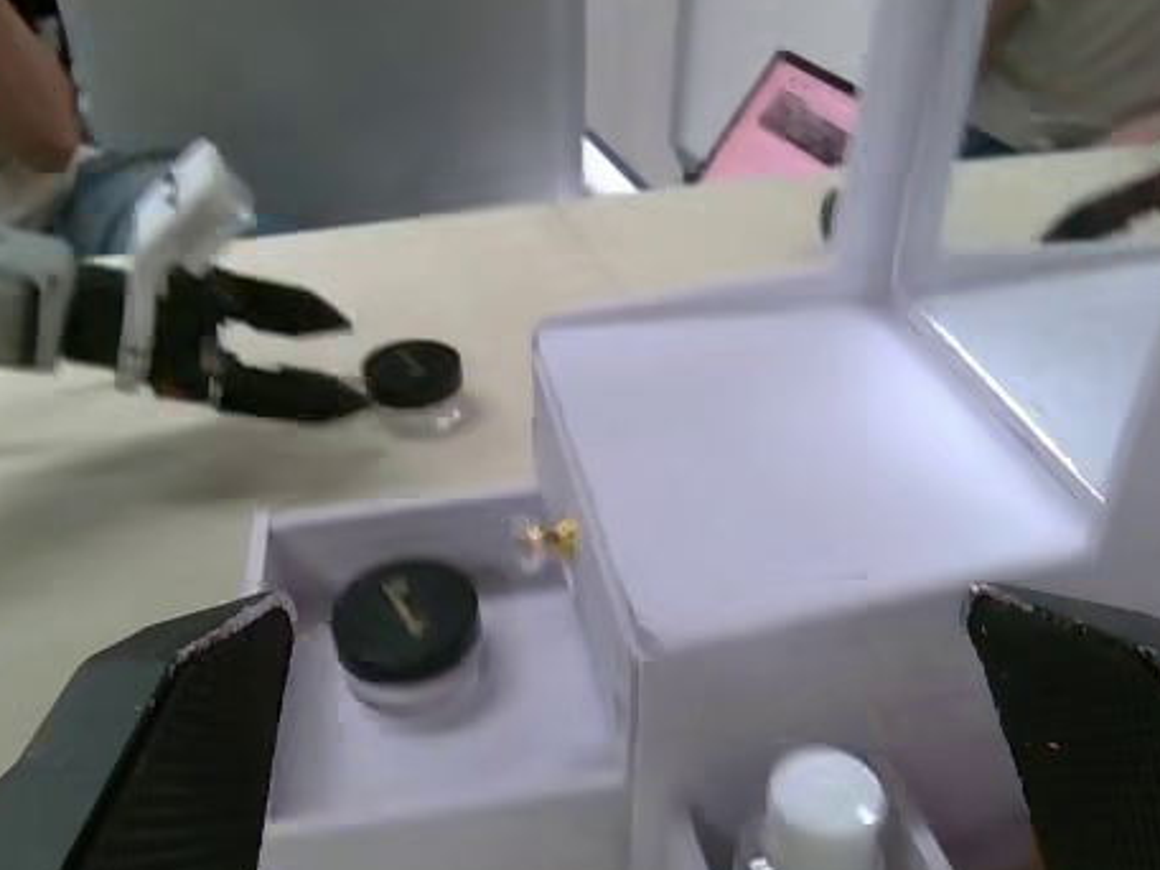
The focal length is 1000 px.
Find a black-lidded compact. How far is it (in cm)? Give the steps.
Pixel: (408, 639)
Endpoints: (397, 563), (418, 709)
Size in pixels = sqrt((418 - 397)^2 + (709 - 563)^2) = 148 px
Physical size ≈ 5.4 cm
Depth = focal length * physical size / size in pixels = 1000 * 5.4 / 148 = 36.5 cm
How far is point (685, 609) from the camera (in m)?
0.241
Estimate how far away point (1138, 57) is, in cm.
99.8
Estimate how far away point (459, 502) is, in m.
0.377
